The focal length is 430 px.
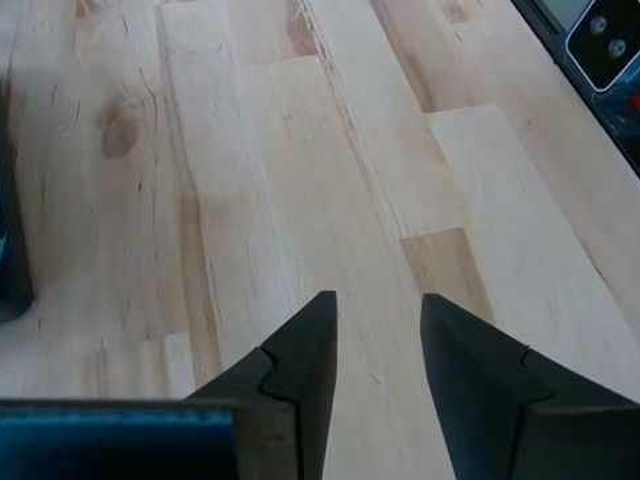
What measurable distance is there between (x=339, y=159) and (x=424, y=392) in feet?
0.38

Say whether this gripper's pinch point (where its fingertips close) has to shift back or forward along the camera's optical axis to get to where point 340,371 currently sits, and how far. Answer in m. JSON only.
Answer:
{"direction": "forward", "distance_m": 0.055}

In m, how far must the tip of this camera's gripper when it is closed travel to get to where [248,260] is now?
0.09

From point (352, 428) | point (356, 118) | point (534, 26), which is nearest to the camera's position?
point (352, 428)

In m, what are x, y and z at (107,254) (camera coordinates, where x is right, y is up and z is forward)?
(-0.090, -0.006, 0.186)

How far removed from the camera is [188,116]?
0.22 m

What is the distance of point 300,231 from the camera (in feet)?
0.63

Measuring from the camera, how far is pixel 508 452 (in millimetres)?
62

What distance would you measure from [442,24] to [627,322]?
7.87 inches

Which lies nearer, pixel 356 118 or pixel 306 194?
pixel 306 194

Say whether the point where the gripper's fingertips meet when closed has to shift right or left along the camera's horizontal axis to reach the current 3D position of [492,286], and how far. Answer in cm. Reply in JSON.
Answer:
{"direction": "right", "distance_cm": 5.9}

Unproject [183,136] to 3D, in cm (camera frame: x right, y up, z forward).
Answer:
(-6.8, 5.1, 21.8)

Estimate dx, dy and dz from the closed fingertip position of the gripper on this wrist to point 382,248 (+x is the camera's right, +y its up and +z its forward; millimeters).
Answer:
(12, 16, 81)

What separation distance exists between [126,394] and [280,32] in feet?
0.69

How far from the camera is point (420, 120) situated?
0.23 metres

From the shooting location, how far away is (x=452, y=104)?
0.23 metres

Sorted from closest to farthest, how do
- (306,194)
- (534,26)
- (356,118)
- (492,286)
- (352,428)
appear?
(352,428)
(492,286)
(306,194)
(356,118)
(534,26)

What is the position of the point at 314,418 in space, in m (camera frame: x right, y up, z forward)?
(-0.001, -0.029, 0.070)

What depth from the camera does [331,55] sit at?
9.84 inches

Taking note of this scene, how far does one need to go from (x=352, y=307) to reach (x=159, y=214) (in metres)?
0.10

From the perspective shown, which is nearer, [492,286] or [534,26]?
[492,286]

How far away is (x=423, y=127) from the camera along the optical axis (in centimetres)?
22.5

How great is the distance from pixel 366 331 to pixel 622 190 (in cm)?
15.1

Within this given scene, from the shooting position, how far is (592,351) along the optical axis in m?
0.17

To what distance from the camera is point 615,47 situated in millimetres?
211

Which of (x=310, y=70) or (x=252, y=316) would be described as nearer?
(x=252, y=316)
